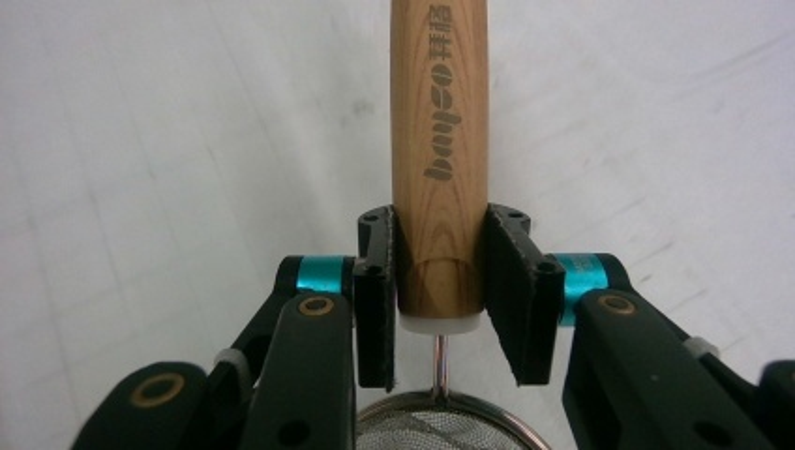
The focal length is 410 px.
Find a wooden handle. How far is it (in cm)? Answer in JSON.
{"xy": [439, 53], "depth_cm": 9.5}
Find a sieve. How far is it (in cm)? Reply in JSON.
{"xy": [437, 419], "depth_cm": 11.9}
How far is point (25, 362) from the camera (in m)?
0.143
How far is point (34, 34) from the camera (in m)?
0.186
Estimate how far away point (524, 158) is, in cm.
16.7
